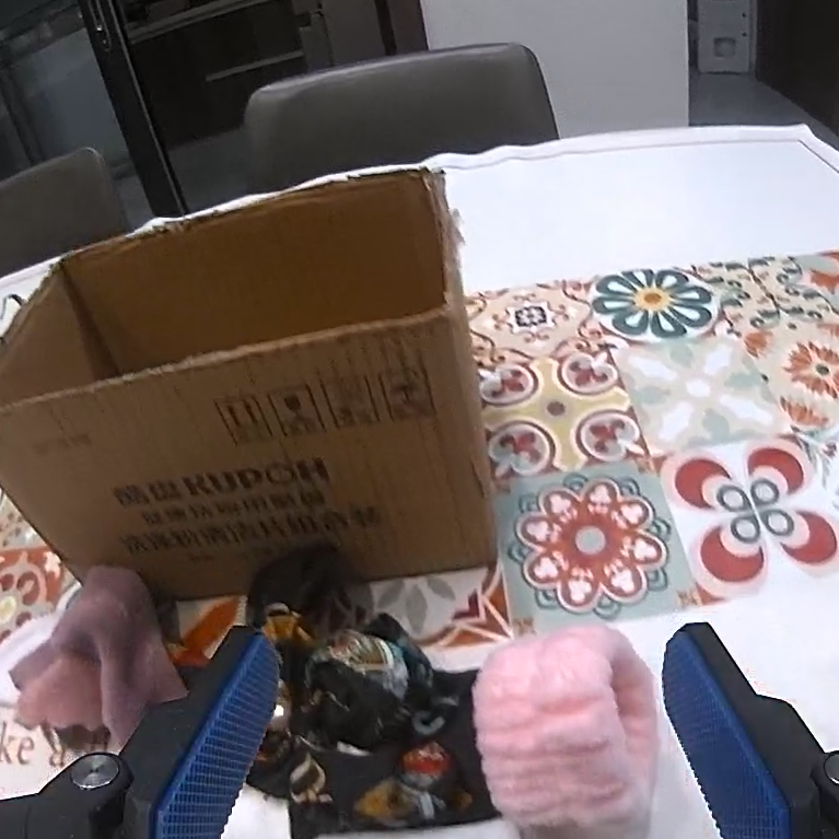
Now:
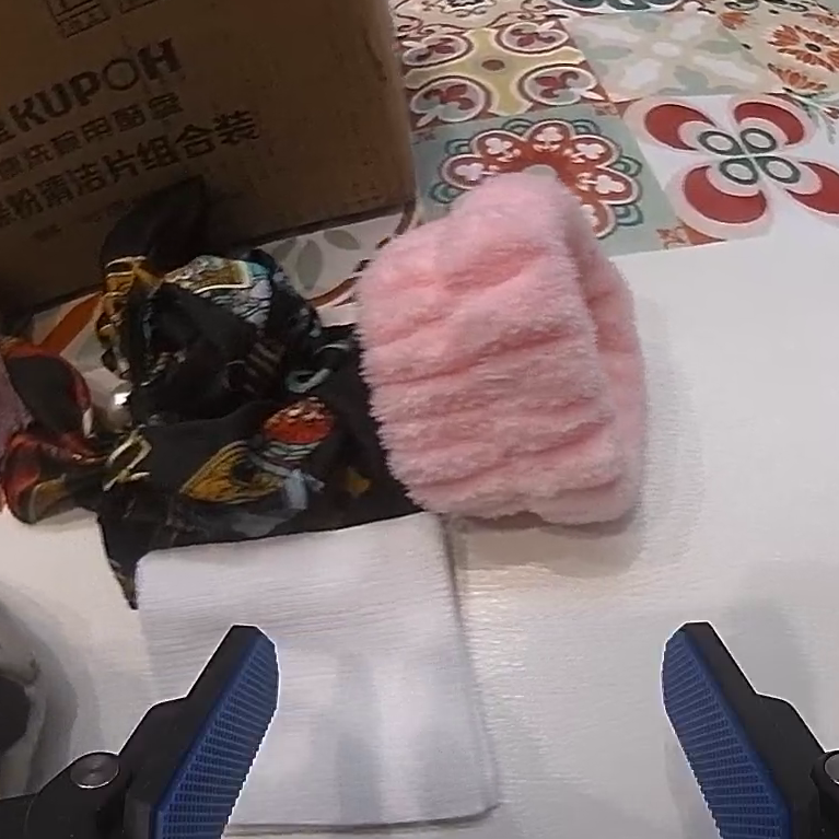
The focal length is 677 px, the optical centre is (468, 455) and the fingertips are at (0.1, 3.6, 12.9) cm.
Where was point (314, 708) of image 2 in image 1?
out of view
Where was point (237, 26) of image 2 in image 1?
[376, 456]
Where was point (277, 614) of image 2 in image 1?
out of view
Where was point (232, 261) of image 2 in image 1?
[376, 641]
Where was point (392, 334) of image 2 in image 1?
[498, 729]
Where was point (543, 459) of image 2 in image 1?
[588, 805]
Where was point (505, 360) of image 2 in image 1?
[570, 756]
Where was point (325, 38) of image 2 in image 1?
[442, 469]
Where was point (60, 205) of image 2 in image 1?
[216, 543]
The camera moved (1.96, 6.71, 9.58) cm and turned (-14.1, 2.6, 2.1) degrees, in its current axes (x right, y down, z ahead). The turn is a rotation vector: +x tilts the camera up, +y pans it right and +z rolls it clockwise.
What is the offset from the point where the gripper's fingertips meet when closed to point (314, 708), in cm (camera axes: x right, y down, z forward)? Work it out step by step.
Match in image 1: out of view, so can't triangulate
Depth by eye ≈ 16.1 cm
Right of the camera ≈ -3.9 cm
Down from the camera ≈ 6.4 cm
From the fingertips = (right, down, depth) - fingertips = (-3.9, 6.4, 16.1) - (0.1, 3.6, 12.9) = (-4.0, 2.8, 3.2) cm
Between the fingers? no
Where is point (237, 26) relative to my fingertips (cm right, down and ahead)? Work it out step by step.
Match in image 1: (376, 456)
Lens distortion: too large to triangulate
Depth by eye ≈ 16.8 cm
Right of the camera ≈ -7.1 cm
Down from the camera ≈ -13.2 cm
From the fingertips = (right, down, depth) - fingertips = (-7.1, -13.2, 16.8) - (0.1, 3.6, 12.9) = (-7.2, -16.8, 3.9) cm
Between the fingers? no
